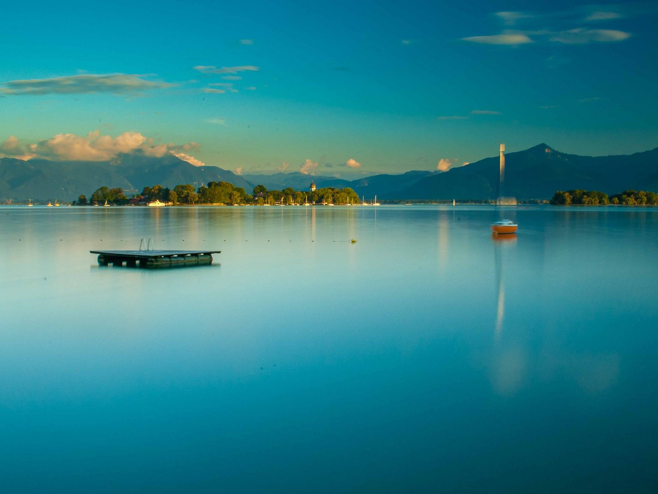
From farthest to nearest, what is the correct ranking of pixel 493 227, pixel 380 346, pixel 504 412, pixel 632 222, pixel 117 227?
pixel 632 222
pixel 117 227
pixel 493 227
pixel 380 346
pixel 504 412

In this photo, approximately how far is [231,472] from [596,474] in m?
3.75

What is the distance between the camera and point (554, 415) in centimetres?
749

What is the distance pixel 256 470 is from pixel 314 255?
79.8ft

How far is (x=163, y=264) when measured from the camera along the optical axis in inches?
939

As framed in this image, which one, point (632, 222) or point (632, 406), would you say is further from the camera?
point (632, 222)

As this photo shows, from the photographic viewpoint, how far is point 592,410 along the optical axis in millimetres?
7666

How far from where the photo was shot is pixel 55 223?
6991 centimetres

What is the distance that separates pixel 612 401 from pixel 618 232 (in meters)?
51.3

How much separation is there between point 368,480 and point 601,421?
336cm

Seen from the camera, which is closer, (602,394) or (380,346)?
(602,394)

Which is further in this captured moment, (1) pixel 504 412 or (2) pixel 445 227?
(2) pixel 445 227

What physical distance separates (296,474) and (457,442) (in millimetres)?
1954

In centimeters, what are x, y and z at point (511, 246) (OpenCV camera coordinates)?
(1161, -1, 3693)

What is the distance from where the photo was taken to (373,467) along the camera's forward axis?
611cm

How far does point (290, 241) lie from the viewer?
4102 cm

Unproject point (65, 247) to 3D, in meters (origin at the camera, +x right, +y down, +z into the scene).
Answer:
(-15.40, 0.01, 34.07)

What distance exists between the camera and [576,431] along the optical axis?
6.97m

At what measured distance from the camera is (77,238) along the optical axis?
41687 mm

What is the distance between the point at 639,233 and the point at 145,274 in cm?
4538

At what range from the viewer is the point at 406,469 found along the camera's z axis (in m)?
6.07

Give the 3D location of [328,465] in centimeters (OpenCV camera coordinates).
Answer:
(0, 233, 618)

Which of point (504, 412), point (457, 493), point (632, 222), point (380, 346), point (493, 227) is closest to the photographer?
point (457, 493)
